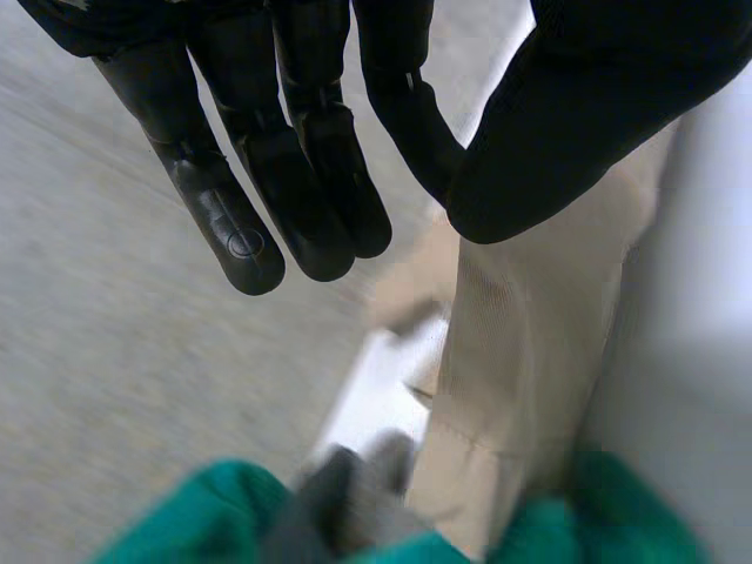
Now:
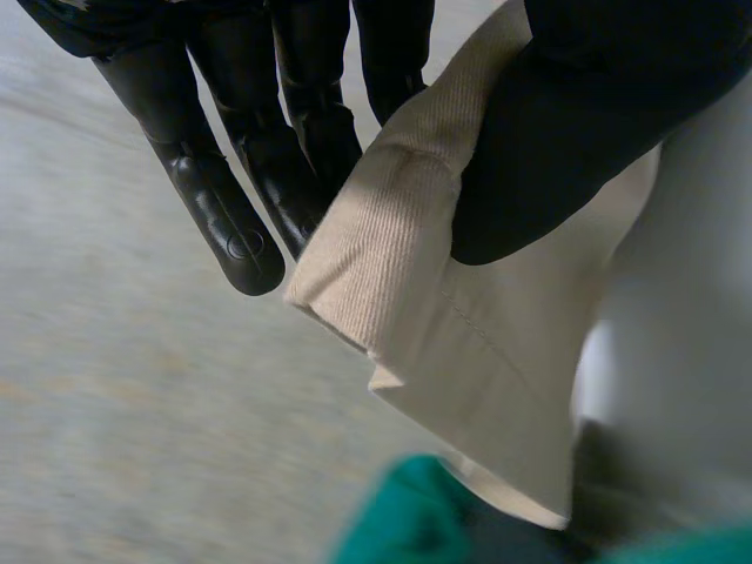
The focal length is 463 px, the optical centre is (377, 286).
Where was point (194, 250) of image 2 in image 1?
[26, 217]
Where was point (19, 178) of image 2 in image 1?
out of view
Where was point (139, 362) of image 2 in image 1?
out of view
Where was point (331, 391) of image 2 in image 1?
[163, 394]
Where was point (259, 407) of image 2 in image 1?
[73, 402]
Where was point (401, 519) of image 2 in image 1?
[190, 523]
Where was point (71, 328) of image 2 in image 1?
out of view
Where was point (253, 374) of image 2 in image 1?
[73, 364]
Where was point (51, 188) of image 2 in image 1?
out of view
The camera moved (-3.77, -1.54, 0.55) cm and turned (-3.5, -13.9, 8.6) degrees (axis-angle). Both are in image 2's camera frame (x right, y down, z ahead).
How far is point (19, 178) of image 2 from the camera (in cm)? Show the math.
Match in image 1: out of view, so can't triangulate
Estimated depth ≈ 58.1 cm
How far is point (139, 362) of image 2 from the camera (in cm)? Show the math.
Match in image 1: out of view, so can't triangulate
Estimated depth ≈ 57.7 cm
